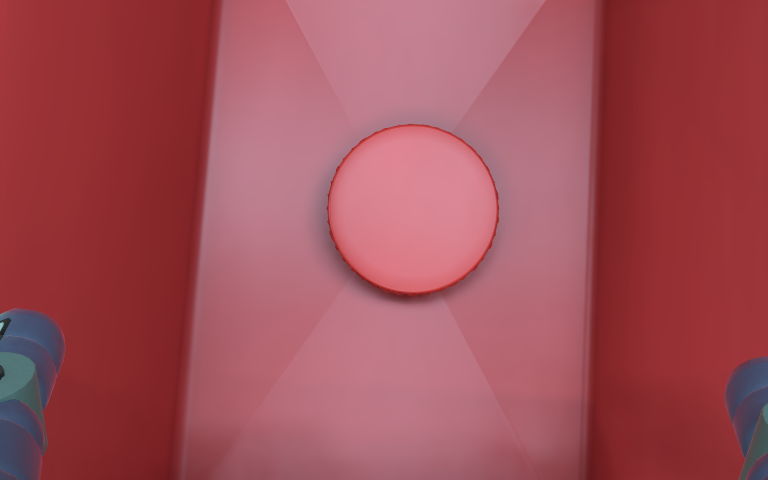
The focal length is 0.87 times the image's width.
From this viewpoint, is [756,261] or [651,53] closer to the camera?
[756,261]

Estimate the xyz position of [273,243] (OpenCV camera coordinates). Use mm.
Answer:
(-38, 1, 230)

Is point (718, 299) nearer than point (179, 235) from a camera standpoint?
Yes

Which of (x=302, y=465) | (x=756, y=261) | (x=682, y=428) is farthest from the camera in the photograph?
(x=302, y=465)

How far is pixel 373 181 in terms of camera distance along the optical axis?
0.217 m

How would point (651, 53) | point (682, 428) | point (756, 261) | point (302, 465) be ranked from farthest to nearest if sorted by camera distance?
1. point (302, 465)
2. point (651, 53)
3. point (682, 428)
4. point (756, 261)

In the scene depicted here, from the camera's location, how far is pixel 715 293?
15.1 cm

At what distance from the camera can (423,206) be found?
0.217 m

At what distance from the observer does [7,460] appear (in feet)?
0.208

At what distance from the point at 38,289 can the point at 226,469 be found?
114 mm

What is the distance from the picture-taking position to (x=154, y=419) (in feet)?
0.662

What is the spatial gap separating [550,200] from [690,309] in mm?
79

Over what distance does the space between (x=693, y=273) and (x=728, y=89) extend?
0.043m

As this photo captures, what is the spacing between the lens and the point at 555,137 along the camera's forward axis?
0.771 feet

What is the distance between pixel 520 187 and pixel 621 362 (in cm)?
6.8

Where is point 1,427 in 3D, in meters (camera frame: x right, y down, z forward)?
(-0.038, 0.019, 0.067)

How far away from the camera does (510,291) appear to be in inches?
9.03

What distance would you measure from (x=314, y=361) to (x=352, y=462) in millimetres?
36

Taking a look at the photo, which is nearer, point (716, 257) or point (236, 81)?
point (716, 257)

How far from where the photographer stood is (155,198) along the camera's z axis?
191 mm

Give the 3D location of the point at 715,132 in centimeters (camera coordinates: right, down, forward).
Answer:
(7.7, -2.5, 15.6)

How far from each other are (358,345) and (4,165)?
5.24 inches

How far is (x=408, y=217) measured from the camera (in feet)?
0.710
